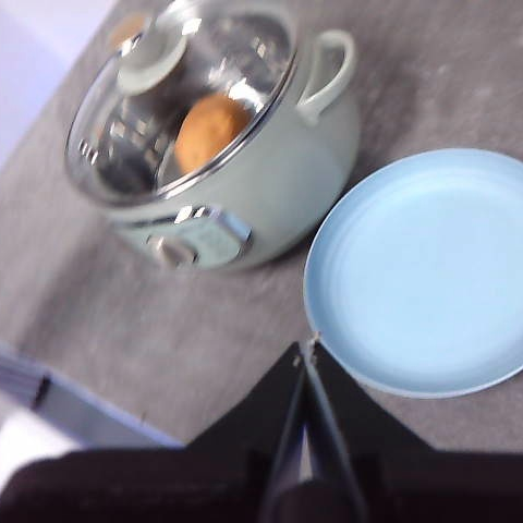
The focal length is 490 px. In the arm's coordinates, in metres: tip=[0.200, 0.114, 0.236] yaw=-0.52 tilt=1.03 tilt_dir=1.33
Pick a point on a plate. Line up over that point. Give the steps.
Plate: at (445, 267)
Where the gripper would land: (453, 491)
Gap right in the picture ~ 0.021 m
Gap up in the picture ~ 0.153 m
Picture right, in the arm's axes = (cos(yaw), sin(yaw)) = (cos(-0.52), sin(-0.52)) = (0.868, -0.497)
Picture up, in the arm's axes = (-sin(yaw), cos(yaw)) = (0.497, 0.868)
Move = gap right * picture right + gap up * picture up = 0.021 * (0.868, -0.497) + 0.153 * (0.497, 0.868) = (0.094, 0.122) m
Target = tip + move = (0.200, 0.114) + (0.094, 0.122) = (0.294, 0.236) m
Distance to move = sqrt(0.094**2 + 0.122**2) = 0.154 m
Already lined up (within 0.02 m)? 0.154 >= 0.02, so no
